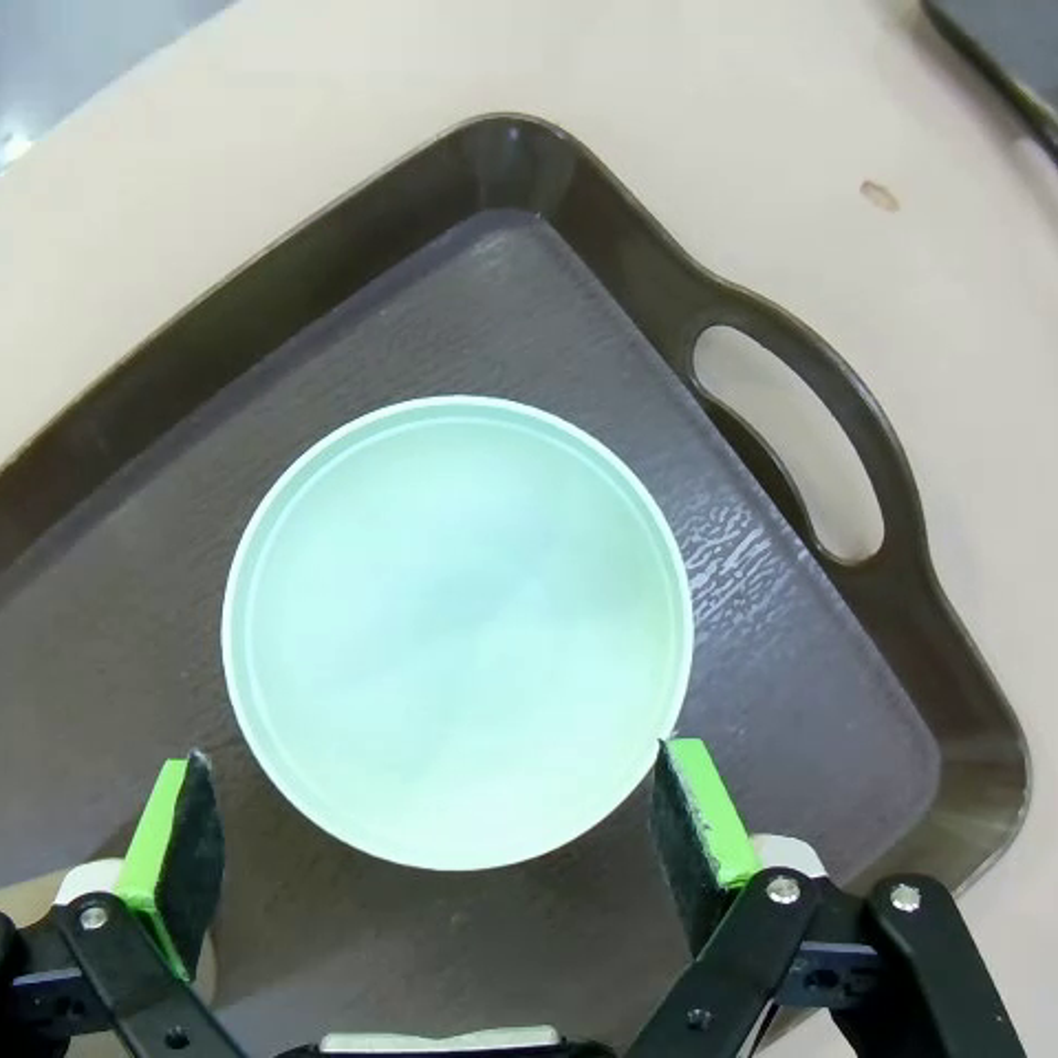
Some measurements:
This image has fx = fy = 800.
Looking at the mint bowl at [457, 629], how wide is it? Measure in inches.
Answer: Best guess: 4.5 in.
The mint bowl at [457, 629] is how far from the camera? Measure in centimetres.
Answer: 19.3 cm from the camera.
